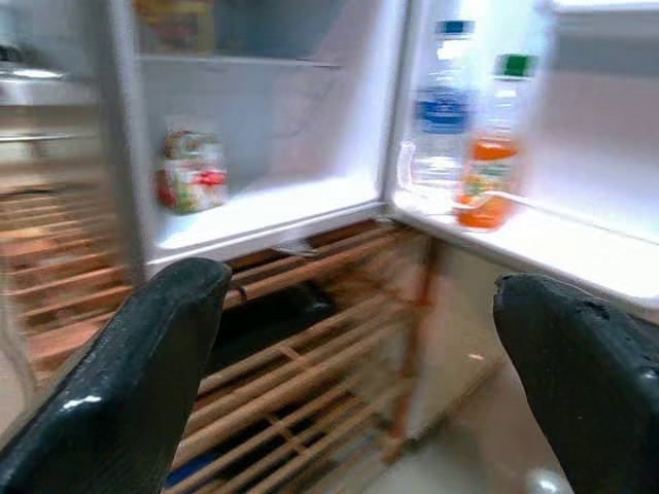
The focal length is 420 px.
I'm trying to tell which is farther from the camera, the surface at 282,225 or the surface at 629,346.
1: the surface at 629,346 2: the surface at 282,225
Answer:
2
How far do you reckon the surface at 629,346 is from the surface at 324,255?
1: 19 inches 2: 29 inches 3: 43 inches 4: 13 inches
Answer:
1
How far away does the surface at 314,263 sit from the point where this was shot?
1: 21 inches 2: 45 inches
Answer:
1
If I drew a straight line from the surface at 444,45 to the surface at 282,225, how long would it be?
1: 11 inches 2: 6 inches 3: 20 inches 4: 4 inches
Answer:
1
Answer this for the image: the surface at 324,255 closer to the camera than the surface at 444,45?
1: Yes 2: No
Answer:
2
